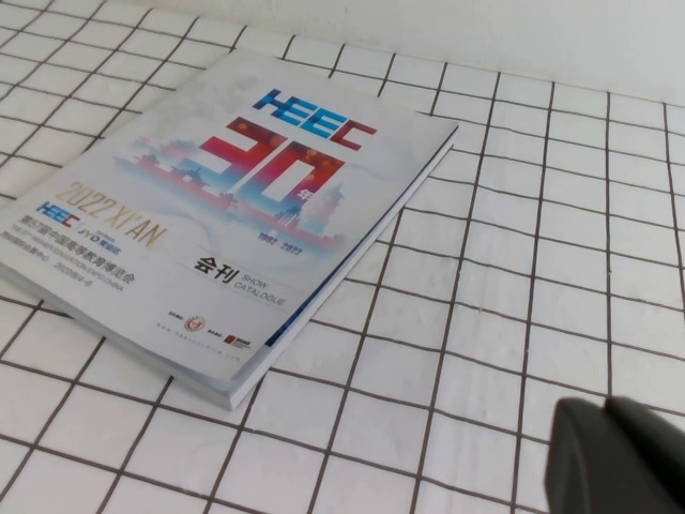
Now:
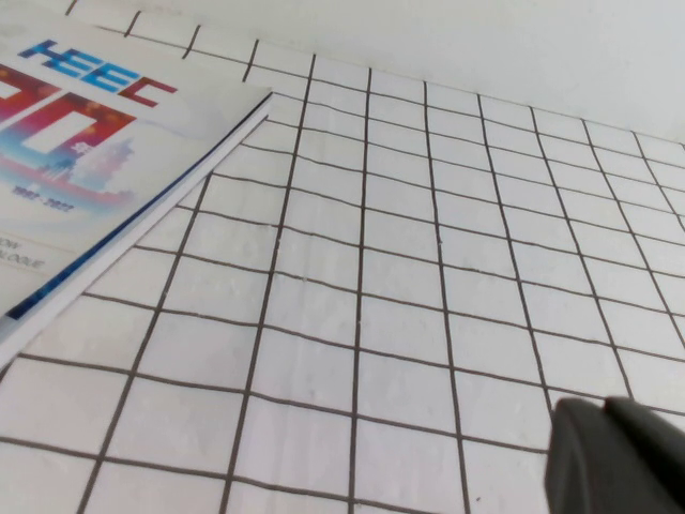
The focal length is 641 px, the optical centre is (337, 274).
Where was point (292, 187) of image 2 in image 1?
[472, 219]
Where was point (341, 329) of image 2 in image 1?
[511, 356]
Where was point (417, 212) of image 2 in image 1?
[590, 240]
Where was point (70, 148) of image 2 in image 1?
[296, 195]
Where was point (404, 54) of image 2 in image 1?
[588, 67]
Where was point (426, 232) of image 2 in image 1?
[597, 261]
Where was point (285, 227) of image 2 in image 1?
[465, 259]
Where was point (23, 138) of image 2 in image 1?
[262, 188]
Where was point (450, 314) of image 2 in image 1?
[613, 345]
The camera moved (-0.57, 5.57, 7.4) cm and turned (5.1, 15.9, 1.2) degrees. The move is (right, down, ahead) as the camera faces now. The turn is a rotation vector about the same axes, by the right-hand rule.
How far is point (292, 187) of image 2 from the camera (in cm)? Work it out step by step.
Same point in image 1: (472, 219)
Lens distortion: small
Corrected for the turn = (472, 219) rotated by (-5.1, -15.9, -1.2) degrees = (291, 276)
Disparity in y = 276 - 187 = 89 px
Pixels from centre = 276 - 274 = 2 px
Depth = (focal length * move down - pixels from centre * move ahead) / disparity = (641 * 5.57 - 2 * 7.4) / 89 = (3570.37 - 14.8) / 89 = 3555.57 / 89 = 40.0 cm
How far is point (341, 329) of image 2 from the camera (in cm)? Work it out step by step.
Same point in image 1: (511, 356)
Lens distortion: small
Corrected for the turn = (511, 356) rotated by (-5.1, -15.9, -1.2) degrees = (332, 409)
Disparity in y = 409 - 329 = 80 px
Pixels from centre = 409 - 274 = 135 px
Depth = (focal length * move down - pixels from centre * move ahead) / disparity = (641 * 5.57 - 135 * 7.4) / 80 = (3570.37 - 999) / 80 = 2571.37 / 80 = 32.1 cm
